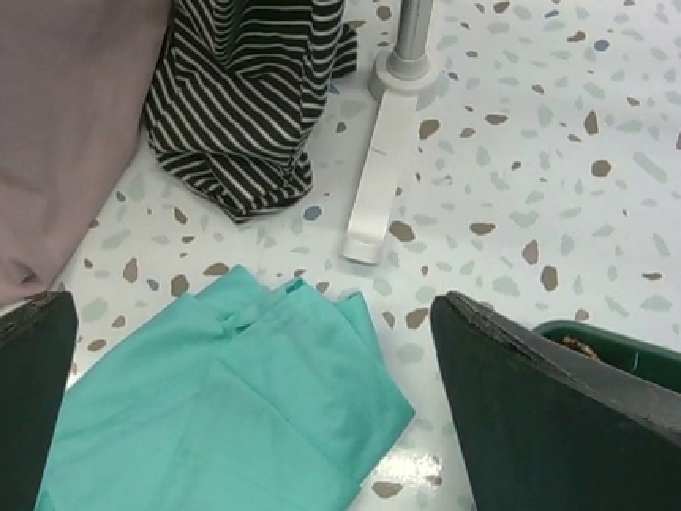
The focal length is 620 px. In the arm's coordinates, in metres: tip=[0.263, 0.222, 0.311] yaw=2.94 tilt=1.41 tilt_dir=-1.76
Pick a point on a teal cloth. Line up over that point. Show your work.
Teal cloth: at (220, 440)
Where the gripper would land: (291, 486)
Error right in the image ≈ -0.046 m
Error up in the image ≈ 0.028 m
Image right, in the arm's axes = (cos(yaw), sin(yaw)) = (cos(2.94), sin(2.94)) = (-0.980, 0.200)
Image up, in the arm's axes = (-sin(yaw), cos(yaw)) = (-0.200, -0.980)
Move = error right × image right + error up × image up = -0.046 × (-0.980, 0.200) + 0.028 × (-0.200, -0.980) = (0.039, -0.037) m
Goal = tip + move = (0.263, 0.222) + (0.039, -0.037) = (0.302, 0.185) m
Length of the move = √(0.039² + (-0.037)²) = 0.054 m
Lined up to begin with (within 0.02 m)? 0.054 ≥ 0.02, so no
